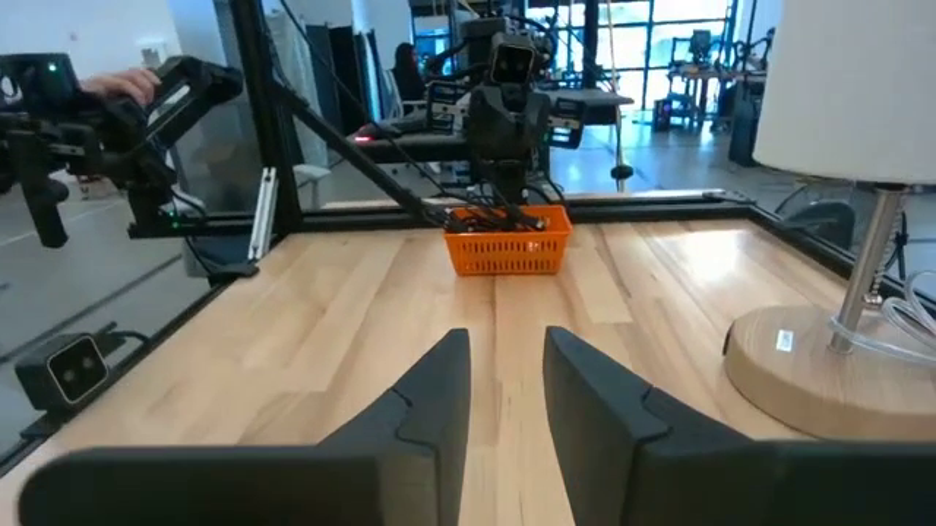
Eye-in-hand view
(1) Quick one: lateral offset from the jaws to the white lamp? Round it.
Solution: 19 centimeters to the right
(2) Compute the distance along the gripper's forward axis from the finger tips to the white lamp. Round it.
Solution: roughly 16 centimeters
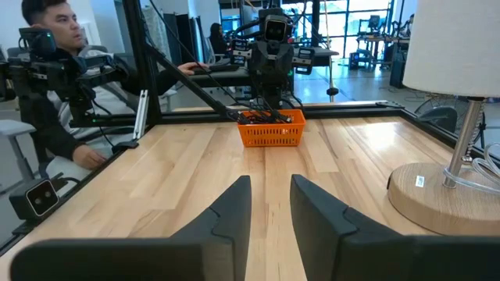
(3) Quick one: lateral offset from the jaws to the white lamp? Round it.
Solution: 19 centimeters to the right
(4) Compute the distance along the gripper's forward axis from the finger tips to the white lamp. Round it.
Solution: roughly 17 centimeters
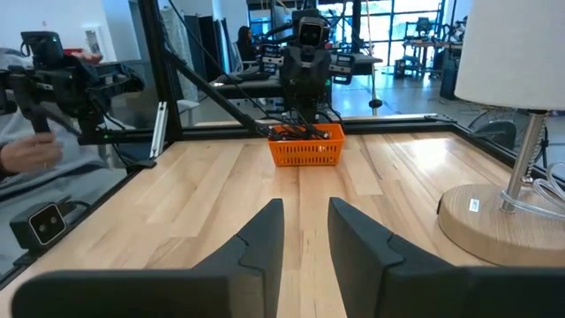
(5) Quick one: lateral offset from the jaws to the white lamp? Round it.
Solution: 19 centimeters to the right
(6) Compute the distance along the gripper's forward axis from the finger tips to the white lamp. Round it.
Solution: roughly 17 centimeters
